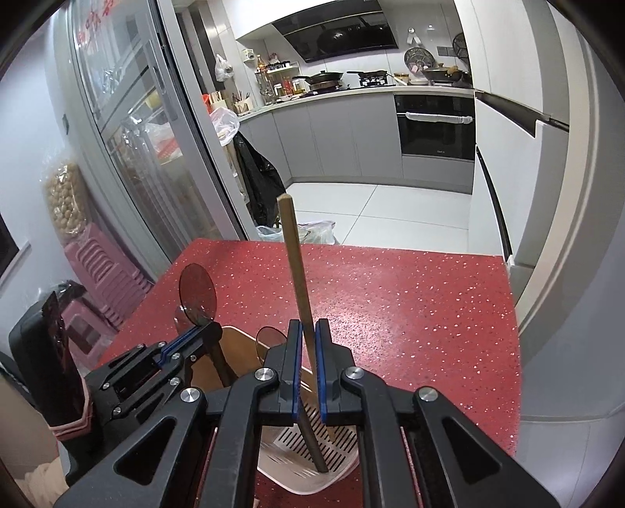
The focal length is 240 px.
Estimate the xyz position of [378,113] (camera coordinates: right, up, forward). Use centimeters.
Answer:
(50.6, 106.6, 136.4)

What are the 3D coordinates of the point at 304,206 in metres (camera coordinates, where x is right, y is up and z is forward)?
(-0.006, 0.464, 1.811)

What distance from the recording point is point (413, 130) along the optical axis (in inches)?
52.35

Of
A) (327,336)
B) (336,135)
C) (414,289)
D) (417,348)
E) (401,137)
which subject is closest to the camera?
(327,336)

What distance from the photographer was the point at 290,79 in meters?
1.779

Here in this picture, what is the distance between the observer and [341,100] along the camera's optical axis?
1420mm

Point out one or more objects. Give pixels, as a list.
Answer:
- wooden chopstick (295, 266)

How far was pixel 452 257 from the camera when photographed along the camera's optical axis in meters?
0.364

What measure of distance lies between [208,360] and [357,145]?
5.977ft

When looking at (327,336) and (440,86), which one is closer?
(327,336)

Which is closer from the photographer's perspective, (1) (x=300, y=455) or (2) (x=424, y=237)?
(1) (x=300, y=455)

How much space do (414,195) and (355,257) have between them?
1437mm

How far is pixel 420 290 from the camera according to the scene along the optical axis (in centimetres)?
33.7

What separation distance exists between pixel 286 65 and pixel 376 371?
248.4 cm

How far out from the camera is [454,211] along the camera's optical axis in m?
1.333

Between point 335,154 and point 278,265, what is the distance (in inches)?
64.12

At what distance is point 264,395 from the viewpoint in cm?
7.2

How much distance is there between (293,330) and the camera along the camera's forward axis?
110 mm
